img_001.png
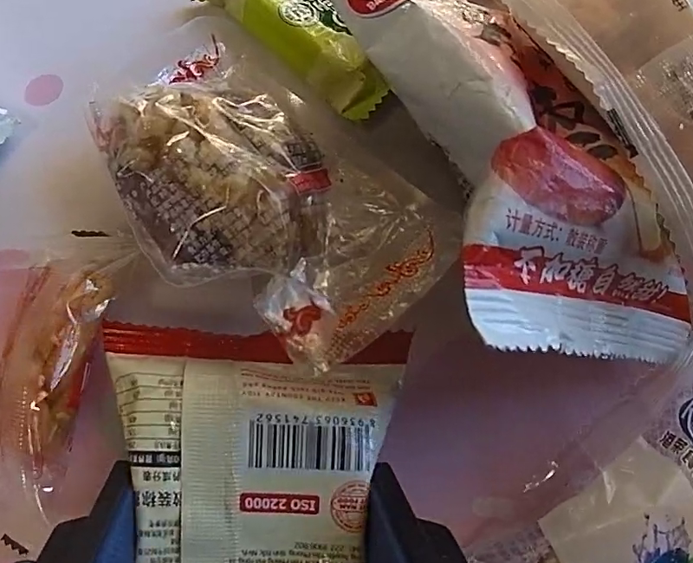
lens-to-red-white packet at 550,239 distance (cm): 9.4
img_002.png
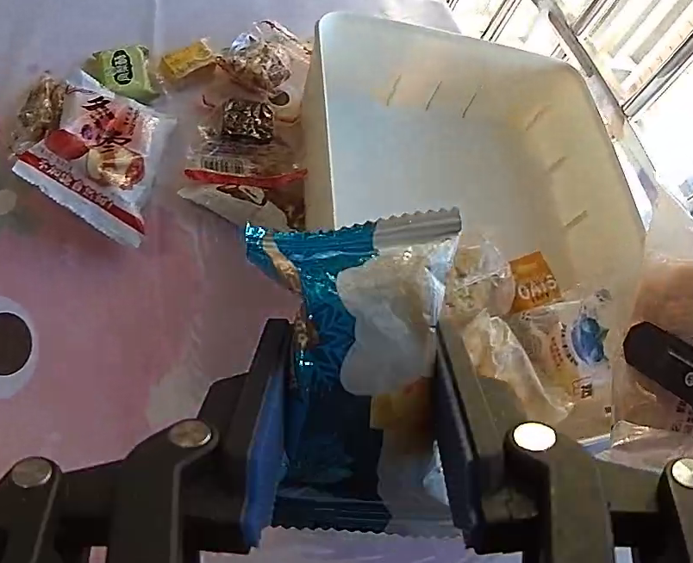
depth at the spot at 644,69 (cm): 42.8
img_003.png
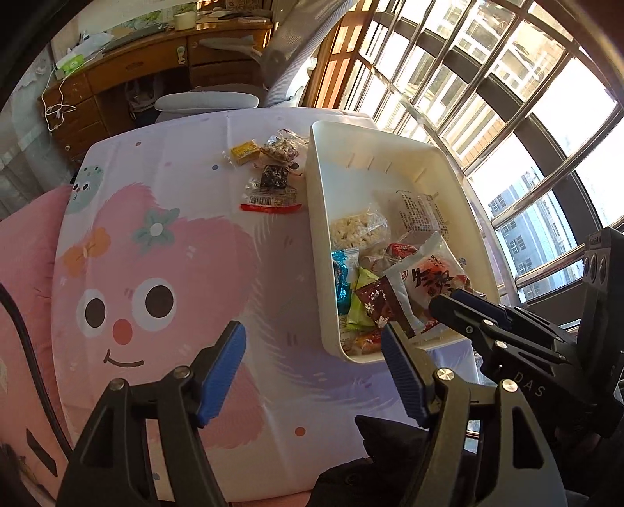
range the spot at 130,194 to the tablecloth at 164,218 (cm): 9.6
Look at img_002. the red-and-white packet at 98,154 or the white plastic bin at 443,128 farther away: white plastic bin
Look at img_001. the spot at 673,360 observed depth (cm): 12.8
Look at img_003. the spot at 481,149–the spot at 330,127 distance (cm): 29.0
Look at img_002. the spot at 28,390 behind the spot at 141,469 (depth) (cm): 21.0
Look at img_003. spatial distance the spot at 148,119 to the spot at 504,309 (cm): 169.7
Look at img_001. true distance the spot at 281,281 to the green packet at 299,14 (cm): 8.3
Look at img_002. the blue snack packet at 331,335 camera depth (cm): 10.5
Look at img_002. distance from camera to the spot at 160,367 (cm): 31.2
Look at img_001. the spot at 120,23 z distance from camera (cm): 14.7
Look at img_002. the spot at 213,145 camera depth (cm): 36.5
